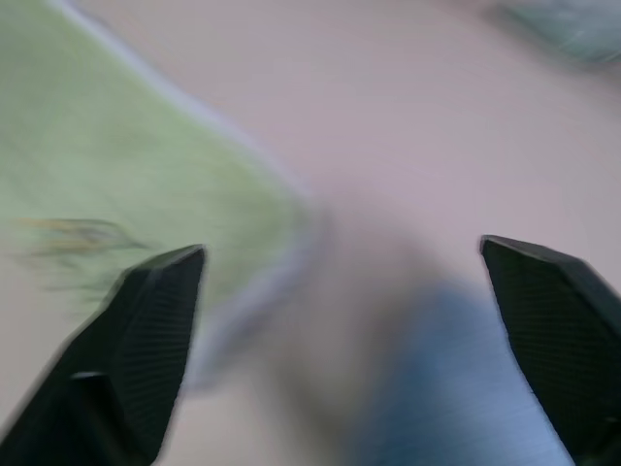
Input: Which one is closer to the lens, point (100, 215) or point (494, 269), in this image?
Output: Point (494, 269)
Input: Which one is closer to the lens, point (506, 306) or point (55, 242), in this image?
Output: Point (506, 306)
Input: How far off is point (549, 373) from whoever took this picture?
Output: 2.9 inches
Input: Less than 1.4 inches between the lens and point (128, 289)?
Output: No
Input: From where this photo was taken, how far away is point (169, 392)?
Output: 3.0 inches
Input: How much distance lies between point (494, 269) and point (549, 373), point to point?
Output: 1.1 inches
